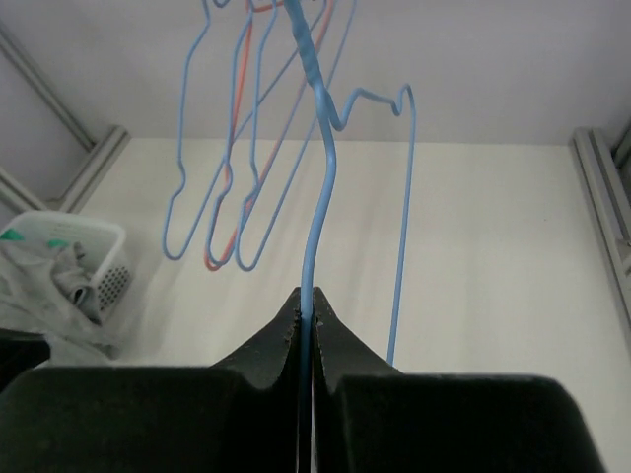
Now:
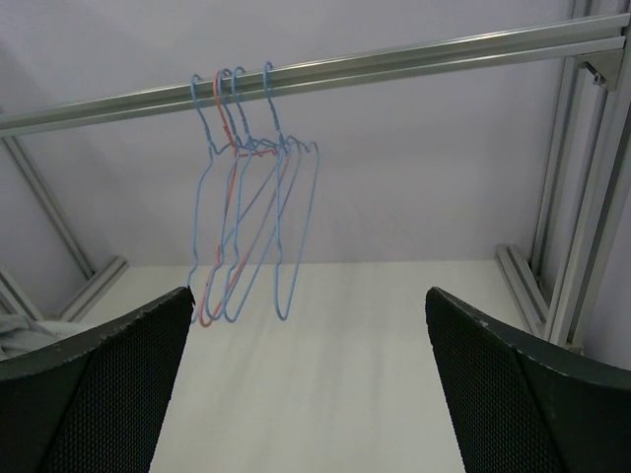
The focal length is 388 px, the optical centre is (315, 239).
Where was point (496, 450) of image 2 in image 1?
on the gripper
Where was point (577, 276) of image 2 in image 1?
out of view
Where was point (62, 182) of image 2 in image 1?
[28, 32]
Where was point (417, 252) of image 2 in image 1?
[472, 132]
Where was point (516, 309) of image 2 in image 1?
[588, 213]
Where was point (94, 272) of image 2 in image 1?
[93, 143]
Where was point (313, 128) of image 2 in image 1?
out of view
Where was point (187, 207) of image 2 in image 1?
[189, 68]
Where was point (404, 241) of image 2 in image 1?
[459, 119]
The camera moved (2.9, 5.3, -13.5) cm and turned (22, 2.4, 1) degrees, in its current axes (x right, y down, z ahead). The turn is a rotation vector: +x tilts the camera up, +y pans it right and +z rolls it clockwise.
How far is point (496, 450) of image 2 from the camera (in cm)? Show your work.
In image 1: it moves with the camera, so can't triangulate
Estimated depth ≈ 9.2 cm
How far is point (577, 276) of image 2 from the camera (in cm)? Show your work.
In image 1: out of view, so can't triangulate
Estimated depth ≈ 50.7 cm
